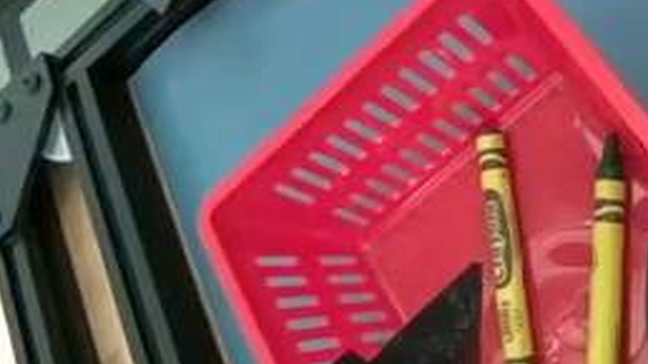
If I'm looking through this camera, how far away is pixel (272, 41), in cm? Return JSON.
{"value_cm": 31.3}
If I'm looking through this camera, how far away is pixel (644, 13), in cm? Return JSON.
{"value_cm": 22.7}
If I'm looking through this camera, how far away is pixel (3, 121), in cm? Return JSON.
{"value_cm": 36.4}
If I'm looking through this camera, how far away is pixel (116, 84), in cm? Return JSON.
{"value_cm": 35.3}
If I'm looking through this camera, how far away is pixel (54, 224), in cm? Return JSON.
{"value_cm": 35.7}
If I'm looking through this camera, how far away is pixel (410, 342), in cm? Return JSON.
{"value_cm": 7.6}
